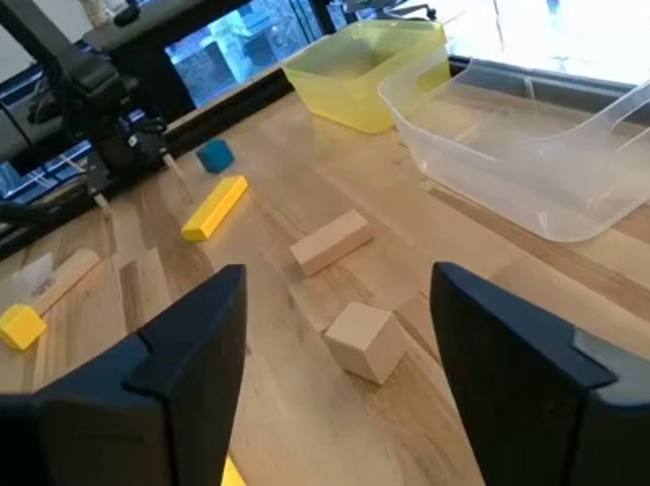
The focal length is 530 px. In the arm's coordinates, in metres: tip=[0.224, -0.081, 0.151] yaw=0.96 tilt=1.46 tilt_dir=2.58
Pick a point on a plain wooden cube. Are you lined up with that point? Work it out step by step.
Plain wooden cube: at (363, 333)
Going straight down, the gripper lands: below the image
Error right in the image ≈ -0.029 m
Error up in the image ≈ 0.134 m
Image right, in the arm's axes = (cos(yaw), sin(yaw)) = (cos(0.96), sin(0.96)) = (0.574, 0.819)
Image up, in the arm's axes = (-sin(yaw), cos(yaw)) = (-0.819, 0.574)
Move = error right × image right + error up × image up = -0.029 × (0.574, 0.819) + 0.134 × (-0.819, 0.574) = (-0.126, 0.053) m
Target = tip + move = (0.224, -0.081) + (-0.126, 0.053) = (0.098, -0.028) m
Length of the move = √((-0.126)² + 0.053²) = 0.137 m
Lined up (within 0.02 m)? 0.137 ≥ 0.02, so no
